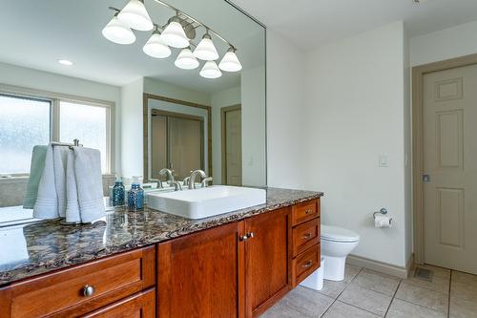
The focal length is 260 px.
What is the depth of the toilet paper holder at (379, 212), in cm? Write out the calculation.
Edges: (373, 214), (387, 210)
Actual span ≈ 14.2 cm
Apparent span = √((387 - 373)² + (214 - 210)²) = 15 px
Distance = focal length · actual span / apparent span = 260 · 14.2 / 15 = 246.1 cm
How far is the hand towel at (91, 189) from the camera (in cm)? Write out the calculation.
Edges: (85, 147), (92, 222)
Actual span ≈ 31.7 cm
Apparent span = √((92 - 85)² + (222 - 147)²) = 75 px
Distance = focal length · actual span / apparent span = 260 · 31.7 / 75 = 109.9 cm
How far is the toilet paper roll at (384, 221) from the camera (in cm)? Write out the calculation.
Edges: (373, 220), (392, 220)
Actual span ≈ 16.9 cm
Apparent span = 392 - 373 = 19 px
Distance = focal length · actual span / apparent span = 260 · 16.9 / 19 = 231.3 cm
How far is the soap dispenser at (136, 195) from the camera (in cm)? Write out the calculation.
Edges: (135, 176), (135, 210)
Actual span ≈ 18.7 cm
Apparent span = 210 - 176 = 34 px
Distance = focal length · actual span / apparent span = 260 · 18.7 / 34 = 143.0 cm
